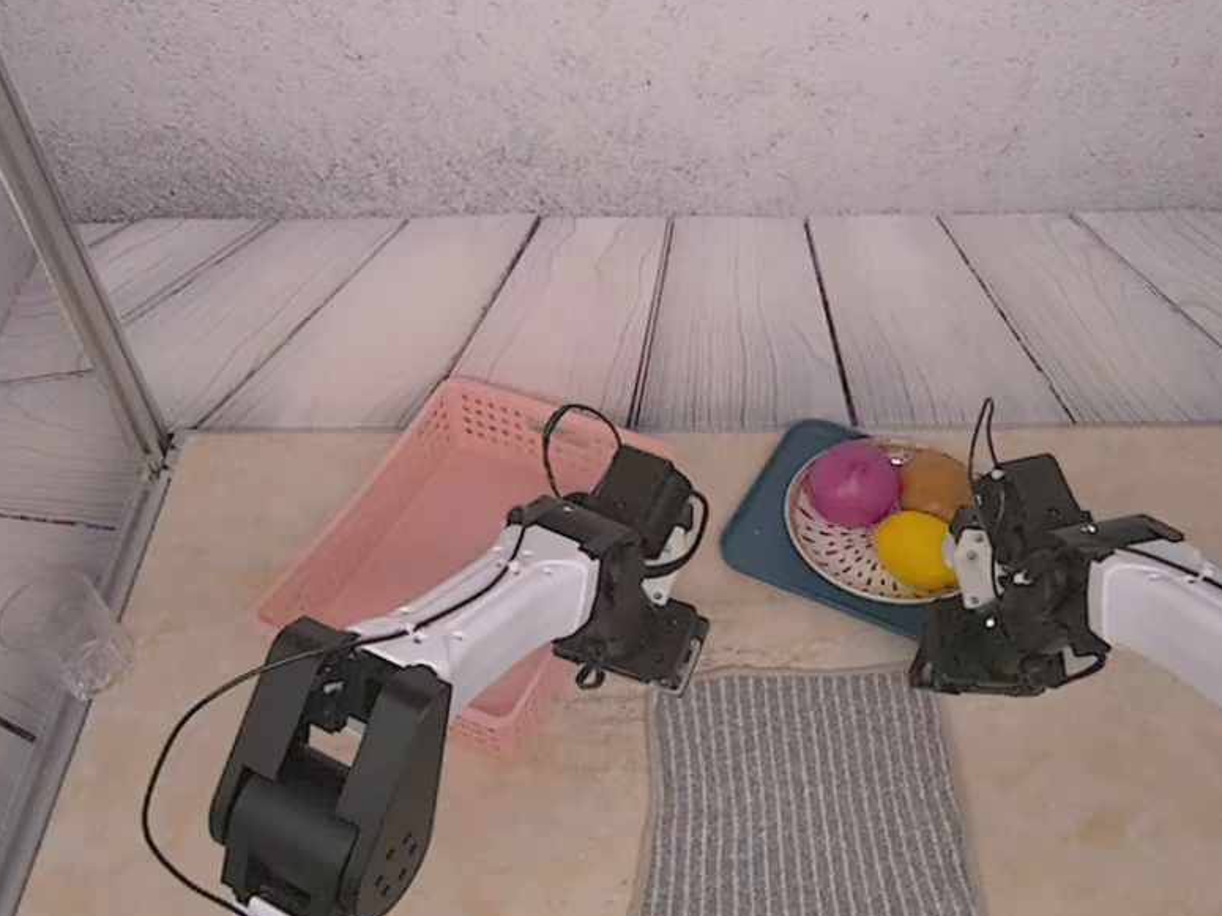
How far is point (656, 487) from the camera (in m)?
0.82
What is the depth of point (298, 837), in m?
0.56
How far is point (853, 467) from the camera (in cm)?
109.9
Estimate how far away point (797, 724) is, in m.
1.01
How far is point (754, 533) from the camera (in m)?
1.15
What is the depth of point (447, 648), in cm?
60.3
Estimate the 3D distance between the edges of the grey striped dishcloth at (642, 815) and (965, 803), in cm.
26.1
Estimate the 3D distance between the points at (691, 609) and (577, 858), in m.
0.22
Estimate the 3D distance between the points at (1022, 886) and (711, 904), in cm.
24.5
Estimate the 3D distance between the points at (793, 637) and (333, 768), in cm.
55.9
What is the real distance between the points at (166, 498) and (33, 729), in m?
0.26
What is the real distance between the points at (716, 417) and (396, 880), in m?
0.76
